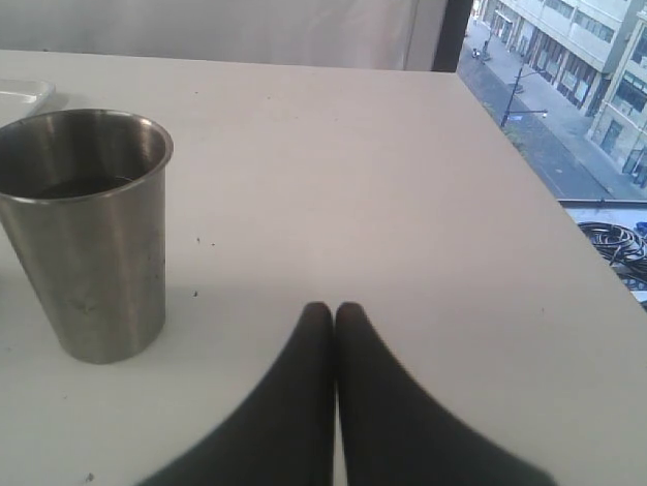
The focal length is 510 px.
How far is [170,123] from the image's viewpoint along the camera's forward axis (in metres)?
0.538

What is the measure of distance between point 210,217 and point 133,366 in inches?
5.86

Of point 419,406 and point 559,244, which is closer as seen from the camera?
point 419,406

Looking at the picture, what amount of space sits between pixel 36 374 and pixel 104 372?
0.036m

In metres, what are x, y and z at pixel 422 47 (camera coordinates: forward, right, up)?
(0.835, 0.164, 0.325)

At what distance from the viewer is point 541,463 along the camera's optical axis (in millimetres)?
278

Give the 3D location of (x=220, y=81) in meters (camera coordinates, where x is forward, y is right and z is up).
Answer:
(0.643, -0.131, 0.207)

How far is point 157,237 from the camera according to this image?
26.8 centimetres

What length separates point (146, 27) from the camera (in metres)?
0.728

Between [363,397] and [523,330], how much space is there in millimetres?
304

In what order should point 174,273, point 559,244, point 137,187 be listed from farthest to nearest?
point 559,244 → point 174,273 → point 137,187

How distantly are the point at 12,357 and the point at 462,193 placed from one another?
379mm

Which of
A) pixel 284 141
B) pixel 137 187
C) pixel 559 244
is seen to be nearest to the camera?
pixel 137 187

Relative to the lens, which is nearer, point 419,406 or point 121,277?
point 419,406

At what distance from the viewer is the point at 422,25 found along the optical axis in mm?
811

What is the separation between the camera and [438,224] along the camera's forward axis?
0.440 m

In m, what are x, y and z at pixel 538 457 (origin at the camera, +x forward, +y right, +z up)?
(0.280, 0.115, -0.114)

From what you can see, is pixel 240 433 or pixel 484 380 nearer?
pixel 240 433

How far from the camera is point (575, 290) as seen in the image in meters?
0.389

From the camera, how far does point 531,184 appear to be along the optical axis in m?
0.510

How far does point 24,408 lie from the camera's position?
0.275 metres

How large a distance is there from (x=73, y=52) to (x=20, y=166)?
57.0 cm

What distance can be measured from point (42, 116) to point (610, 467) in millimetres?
350
